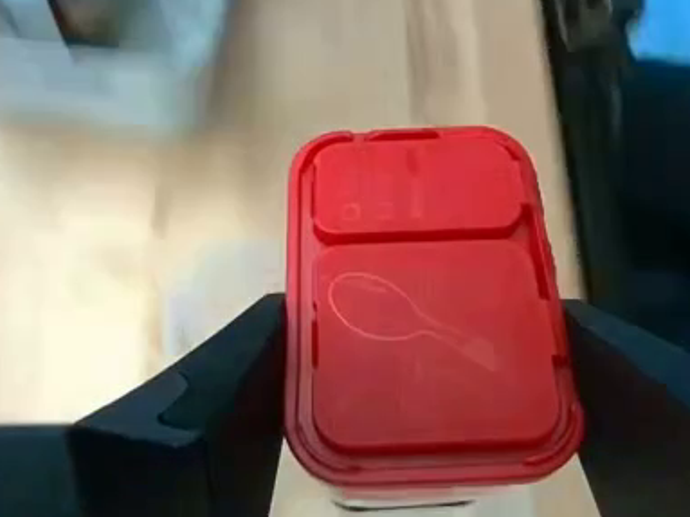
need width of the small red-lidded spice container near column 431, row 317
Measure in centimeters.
I'd put it at 4.5 cm.
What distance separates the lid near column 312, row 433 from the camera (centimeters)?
Roughly 9.0 cm.
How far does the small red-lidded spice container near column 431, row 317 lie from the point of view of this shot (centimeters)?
Close to 9.7 cm.
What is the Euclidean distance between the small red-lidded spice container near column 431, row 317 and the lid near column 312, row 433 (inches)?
The distance is about 1.0 in.
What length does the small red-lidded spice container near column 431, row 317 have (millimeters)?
64 mm end to end.
